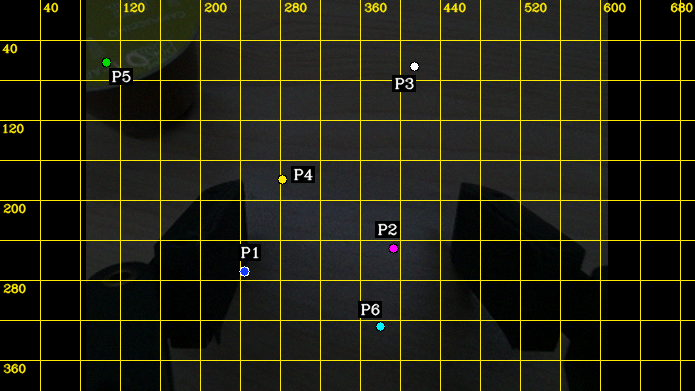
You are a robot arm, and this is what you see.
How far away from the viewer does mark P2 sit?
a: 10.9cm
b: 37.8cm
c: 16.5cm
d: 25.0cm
a
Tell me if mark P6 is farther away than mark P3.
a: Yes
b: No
b
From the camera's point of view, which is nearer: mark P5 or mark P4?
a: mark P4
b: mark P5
b
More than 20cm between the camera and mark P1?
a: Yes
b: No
b
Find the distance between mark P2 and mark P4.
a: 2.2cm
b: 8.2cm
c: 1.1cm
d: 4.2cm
d
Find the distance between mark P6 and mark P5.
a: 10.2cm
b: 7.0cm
a
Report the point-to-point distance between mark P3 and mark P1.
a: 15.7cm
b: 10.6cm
b
